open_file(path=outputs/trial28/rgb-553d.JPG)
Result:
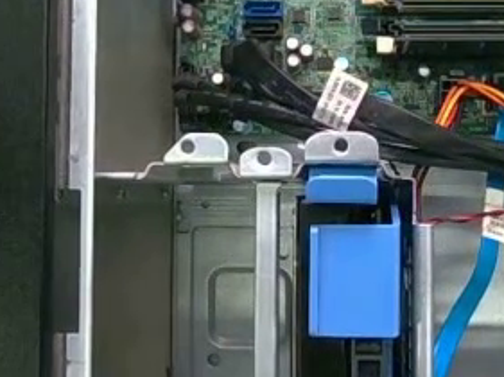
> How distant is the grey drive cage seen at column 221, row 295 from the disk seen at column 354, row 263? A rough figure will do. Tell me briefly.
Around 167 mm, point to point.
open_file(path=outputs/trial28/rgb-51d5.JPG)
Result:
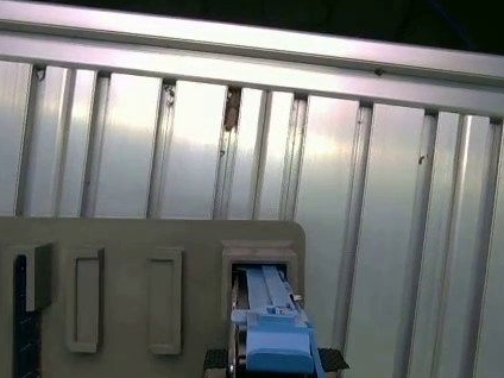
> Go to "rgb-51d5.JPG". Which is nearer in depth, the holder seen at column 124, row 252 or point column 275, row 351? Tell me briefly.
Looks like point column 275, row 351.
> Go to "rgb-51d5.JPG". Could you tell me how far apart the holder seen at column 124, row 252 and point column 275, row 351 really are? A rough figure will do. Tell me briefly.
Straight line: 168 mm.
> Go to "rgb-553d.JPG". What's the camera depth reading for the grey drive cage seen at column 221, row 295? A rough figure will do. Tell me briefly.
Around 325 mm.
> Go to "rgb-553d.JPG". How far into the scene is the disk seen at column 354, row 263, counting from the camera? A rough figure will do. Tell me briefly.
Depth: 165 mm.
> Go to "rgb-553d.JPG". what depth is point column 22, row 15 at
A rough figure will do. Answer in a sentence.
It's about 161 mm away.
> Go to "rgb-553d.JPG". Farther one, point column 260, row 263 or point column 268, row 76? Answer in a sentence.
Point column 268, row 76 is further.
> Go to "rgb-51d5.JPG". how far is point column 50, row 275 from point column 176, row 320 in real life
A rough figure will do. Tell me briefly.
Roughly 78 mm in a straight line.
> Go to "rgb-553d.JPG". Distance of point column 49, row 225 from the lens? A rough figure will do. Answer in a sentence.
Point column 49, row 225 sits about 162 mm away.
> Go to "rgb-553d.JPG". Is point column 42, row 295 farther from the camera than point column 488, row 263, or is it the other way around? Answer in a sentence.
The more distant is point column 488, row 263.
